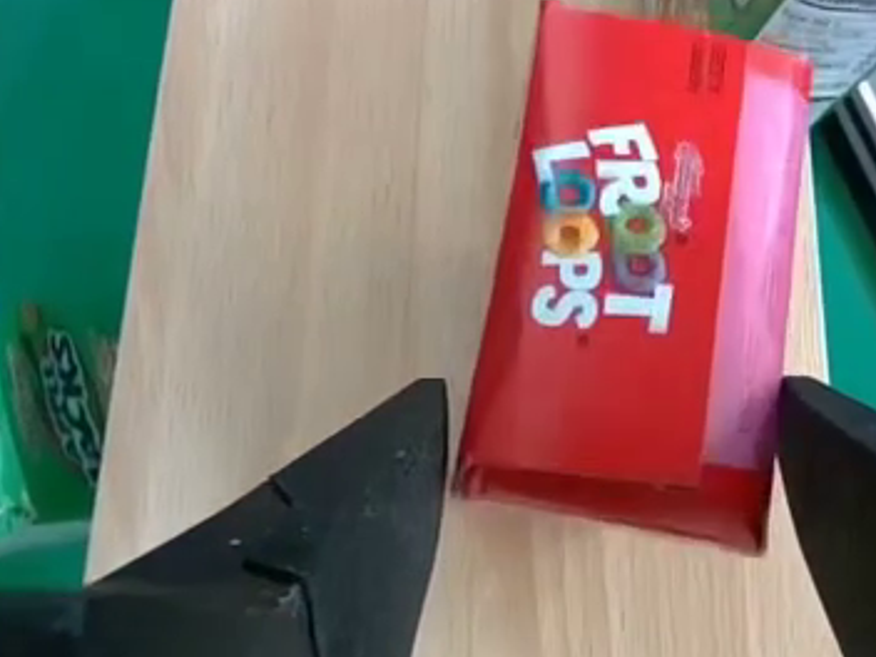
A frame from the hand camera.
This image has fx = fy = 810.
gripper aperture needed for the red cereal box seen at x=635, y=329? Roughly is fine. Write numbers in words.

Four centimetres

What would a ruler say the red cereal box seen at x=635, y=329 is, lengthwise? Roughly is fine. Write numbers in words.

Seven centimetres

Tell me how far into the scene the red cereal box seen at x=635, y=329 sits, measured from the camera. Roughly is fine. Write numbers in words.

Eleven centimetres

